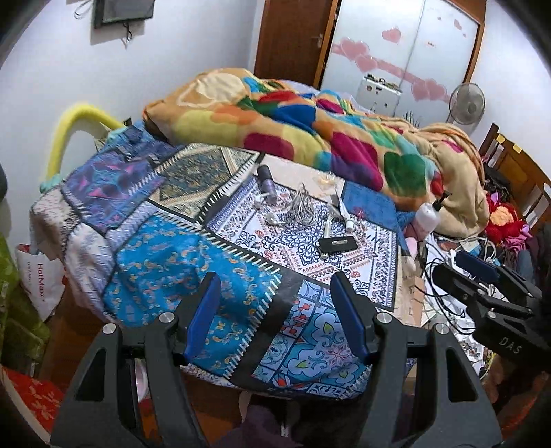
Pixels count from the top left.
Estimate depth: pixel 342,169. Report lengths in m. 0.511 meters
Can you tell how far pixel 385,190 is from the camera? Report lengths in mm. 492 millimeters
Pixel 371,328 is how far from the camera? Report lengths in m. 0.071 meters
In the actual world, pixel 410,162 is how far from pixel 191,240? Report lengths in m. 0.569 meters
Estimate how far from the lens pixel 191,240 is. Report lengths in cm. 30.5 centimeters
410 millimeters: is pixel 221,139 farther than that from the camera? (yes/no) yes
